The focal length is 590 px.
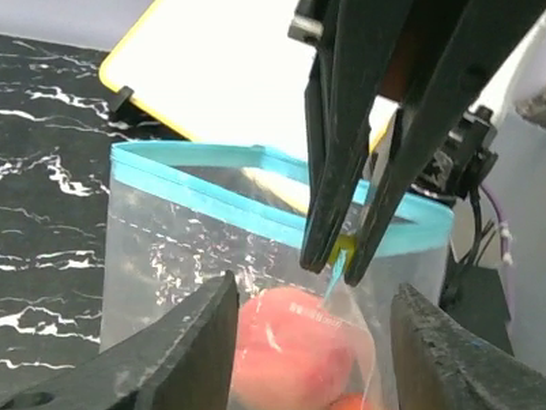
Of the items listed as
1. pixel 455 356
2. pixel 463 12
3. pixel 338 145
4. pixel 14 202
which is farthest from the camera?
pixel 14 202

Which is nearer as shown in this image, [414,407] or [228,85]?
[414,407]

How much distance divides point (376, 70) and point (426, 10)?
0.090 ft

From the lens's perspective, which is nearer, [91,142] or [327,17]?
[327,17]

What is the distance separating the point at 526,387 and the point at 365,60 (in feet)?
0.386

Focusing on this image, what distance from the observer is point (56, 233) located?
0.514 meters

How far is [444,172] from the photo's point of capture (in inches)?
19.11

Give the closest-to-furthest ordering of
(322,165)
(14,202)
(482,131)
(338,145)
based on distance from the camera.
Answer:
(338,145), (322,165), (482,131), (14,202)

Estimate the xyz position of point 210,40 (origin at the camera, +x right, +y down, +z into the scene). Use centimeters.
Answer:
(-6.4, -17.1, 62.7)

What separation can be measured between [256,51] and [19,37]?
305mm

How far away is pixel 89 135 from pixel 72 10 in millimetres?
224

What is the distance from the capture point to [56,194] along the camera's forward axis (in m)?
0.546

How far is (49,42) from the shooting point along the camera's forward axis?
0.723 meters

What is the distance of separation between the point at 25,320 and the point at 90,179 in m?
0.165

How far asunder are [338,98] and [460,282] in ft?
1.309

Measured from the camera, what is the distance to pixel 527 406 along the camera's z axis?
0.070 meters

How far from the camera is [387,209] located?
192 mm

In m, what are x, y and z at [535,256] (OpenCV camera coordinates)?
(0.275, 0.054, 0.594)

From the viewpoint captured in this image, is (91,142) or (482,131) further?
(91,142)

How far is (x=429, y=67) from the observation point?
0.178m

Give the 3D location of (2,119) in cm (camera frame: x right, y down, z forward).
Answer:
(-26.8, -8.5, 61.0)

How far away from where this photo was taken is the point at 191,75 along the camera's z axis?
24.28 inches

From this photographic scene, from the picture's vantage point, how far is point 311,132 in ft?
0.730
